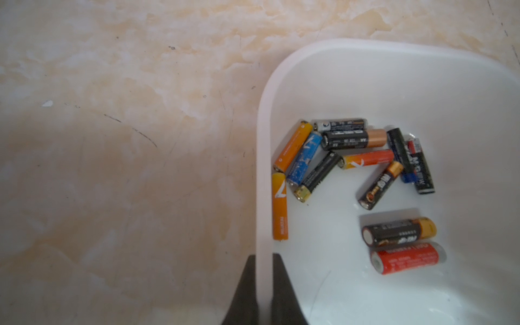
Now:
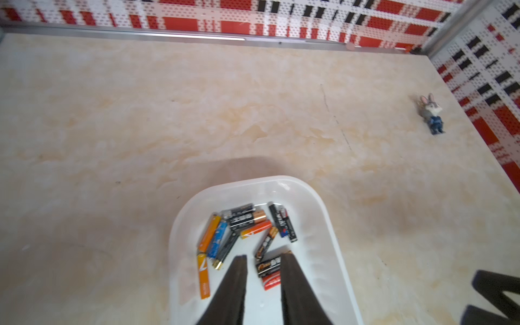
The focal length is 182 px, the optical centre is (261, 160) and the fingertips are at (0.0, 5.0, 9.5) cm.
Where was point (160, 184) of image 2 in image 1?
[229, 63]
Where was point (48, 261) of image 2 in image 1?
[75, 128]
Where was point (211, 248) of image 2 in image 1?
[296, 168]
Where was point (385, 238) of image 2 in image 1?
out of view
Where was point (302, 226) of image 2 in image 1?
[445, 174]
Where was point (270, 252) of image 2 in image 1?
[386, 210]
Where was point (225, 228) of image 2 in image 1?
[318, 146]
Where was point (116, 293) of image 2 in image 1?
[158, 196]
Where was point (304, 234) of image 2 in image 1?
[445, 187]
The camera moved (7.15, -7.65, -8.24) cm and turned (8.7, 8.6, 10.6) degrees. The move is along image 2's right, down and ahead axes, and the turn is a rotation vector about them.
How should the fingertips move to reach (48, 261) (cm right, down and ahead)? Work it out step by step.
Same point in image 1: (75, 128)
Lens distortion: small, but non-square pixels can throw off triangulation
Depth ≈ 19.4 cm
Right of the camera ≈ -22.8 cm
Down from the camera ≈ 10.1 cm
Offset = (right, down, depth) − fingertips = (-22.8, 10.1, 19.4) − (0.0, 5.0, 9.5) = (-22.8, 5.1, 9.9) cm
If I closed now, would that point be between the fingertips? no
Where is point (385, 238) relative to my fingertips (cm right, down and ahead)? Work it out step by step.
Same point in image 1: out of view, so can't triangulate
Depth ≈ 27.6 cm
Right of the camera ≈ 18.8 cm
Down from the camera ≈ 11.0 cm
Offset = (right, down, depth) − fingertips = (18.8, 11.0, 27.6) − (0.0, 5.0, 9.5) = (18.8, 6.0, 18.1) cm
If I closed now, would that point be between the fingertips? no
